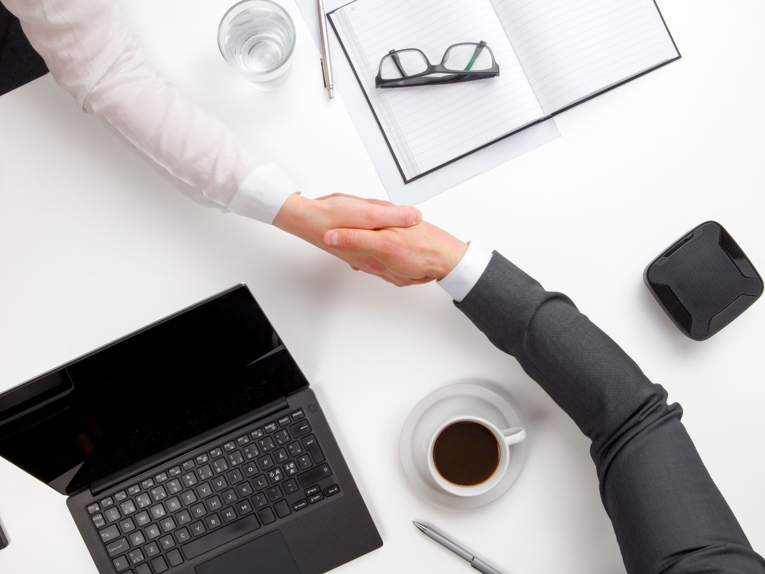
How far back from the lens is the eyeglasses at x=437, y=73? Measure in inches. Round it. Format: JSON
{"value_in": 37}
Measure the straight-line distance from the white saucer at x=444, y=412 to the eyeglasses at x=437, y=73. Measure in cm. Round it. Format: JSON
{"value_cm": 39}
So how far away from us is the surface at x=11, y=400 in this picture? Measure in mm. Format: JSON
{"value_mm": 818}
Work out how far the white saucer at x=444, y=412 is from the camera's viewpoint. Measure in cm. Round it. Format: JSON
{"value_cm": 93}
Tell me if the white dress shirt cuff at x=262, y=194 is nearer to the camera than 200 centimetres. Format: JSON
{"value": true}
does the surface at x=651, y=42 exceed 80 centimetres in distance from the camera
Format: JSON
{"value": true}
